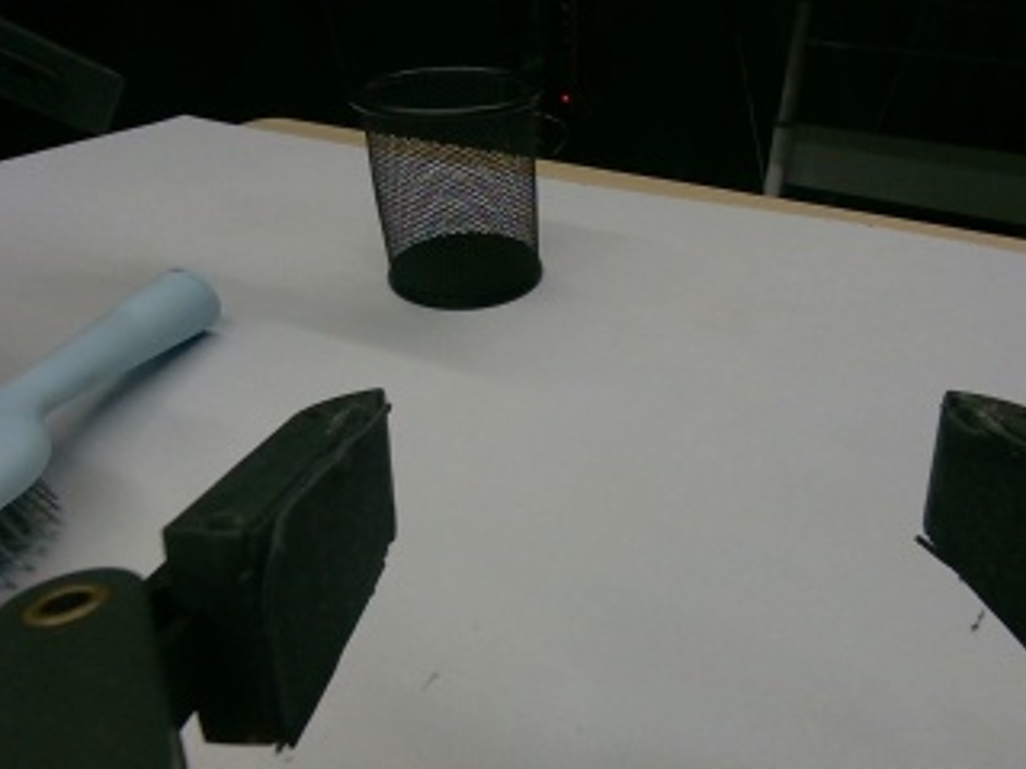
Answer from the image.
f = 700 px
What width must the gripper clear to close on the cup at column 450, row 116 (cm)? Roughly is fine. I'd say 7 centimetres.
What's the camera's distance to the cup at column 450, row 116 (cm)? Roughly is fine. Depth: 30 centimetres.
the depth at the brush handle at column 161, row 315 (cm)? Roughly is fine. 29 centimetres or so.
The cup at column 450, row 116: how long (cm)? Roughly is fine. About 13 centimetres, I think.
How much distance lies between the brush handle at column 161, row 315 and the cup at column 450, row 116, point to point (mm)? Around 148 millimetres.
